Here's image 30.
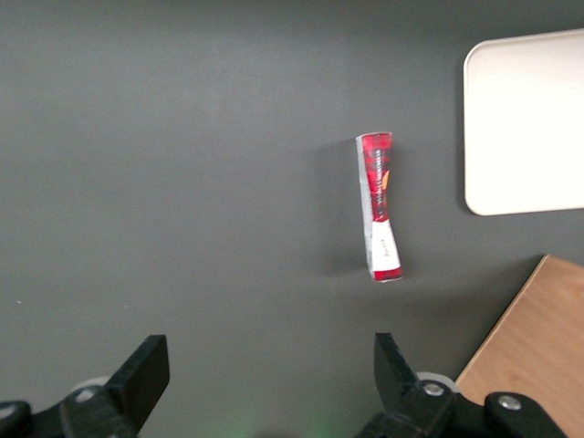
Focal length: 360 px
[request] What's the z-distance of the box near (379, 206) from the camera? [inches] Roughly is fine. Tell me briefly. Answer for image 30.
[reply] Close to 19 inches.
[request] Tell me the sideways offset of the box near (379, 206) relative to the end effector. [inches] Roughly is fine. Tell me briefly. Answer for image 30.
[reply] Just about 5 inches right.
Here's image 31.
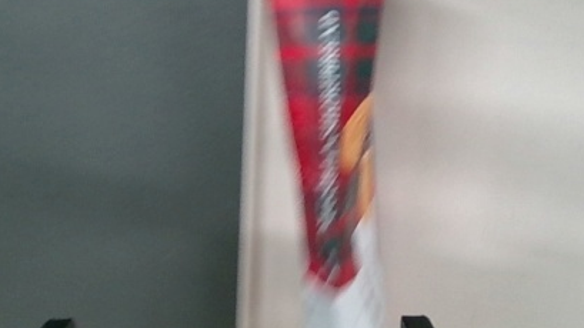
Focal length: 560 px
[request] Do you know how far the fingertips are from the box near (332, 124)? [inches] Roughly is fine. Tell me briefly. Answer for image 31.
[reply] 3 inches, roughly.
